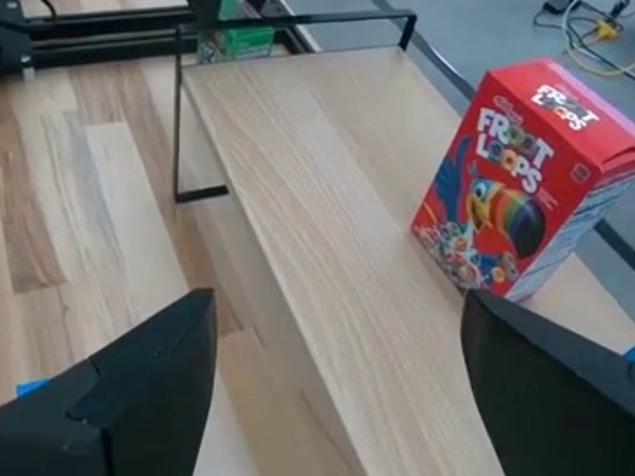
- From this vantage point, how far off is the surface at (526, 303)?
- Somewhere near 33.0 cm.
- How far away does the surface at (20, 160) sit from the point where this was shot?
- The depth is 51.1 cm.
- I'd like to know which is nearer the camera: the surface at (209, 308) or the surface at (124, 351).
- It's the surface at (124, 351).
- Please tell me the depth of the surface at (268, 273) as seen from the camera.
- The surface at (268, 273) sits about 31.8 cm away.
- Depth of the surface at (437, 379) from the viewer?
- That's 29.1 cm.
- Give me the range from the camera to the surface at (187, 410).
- It's 8.5 cm away.
